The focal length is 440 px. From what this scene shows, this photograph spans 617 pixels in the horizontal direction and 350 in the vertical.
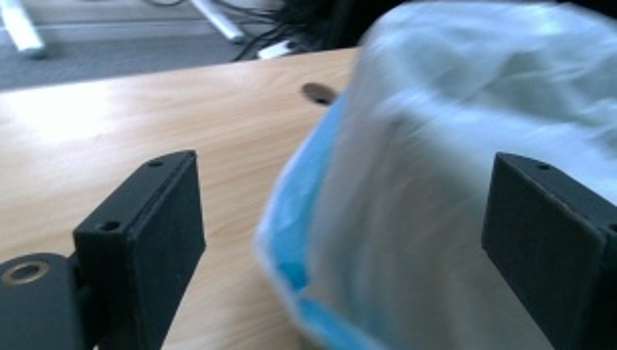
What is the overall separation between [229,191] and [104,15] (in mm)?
1698

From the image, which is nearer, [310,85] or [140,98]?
[140,98]

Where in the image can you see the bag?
(516, 104)

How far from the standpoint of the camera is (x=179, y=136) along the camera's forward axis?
0.401 m

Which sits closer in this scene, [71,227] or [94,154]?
[71,227]

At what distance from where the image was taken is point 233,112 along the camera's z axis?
1.485 feet

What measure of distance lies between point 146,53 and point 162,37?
5.99 inches

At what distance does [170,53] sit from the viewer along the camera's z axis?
1.693m

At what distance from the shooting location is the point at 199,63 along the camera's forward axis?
1.689m

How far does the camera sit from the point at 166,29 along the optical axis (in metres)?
1.811

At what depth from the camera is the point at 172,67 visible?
1.624 m

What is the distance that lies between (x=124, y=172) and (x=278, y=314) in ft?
0.547

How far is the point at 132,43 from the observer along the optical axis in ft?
5.469

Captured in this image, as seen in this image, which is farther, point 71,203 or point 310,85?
point 310,85

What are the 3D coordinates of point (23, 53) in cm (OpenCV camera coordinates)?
(-89.3, -38.0, 140.5)

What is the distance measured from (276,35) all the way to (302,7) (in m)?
0.182

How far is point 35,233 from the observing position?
0.290m

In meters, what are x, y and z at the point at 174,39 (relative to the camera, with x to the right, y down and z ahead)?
(-0.528, -0.535, 1.772)
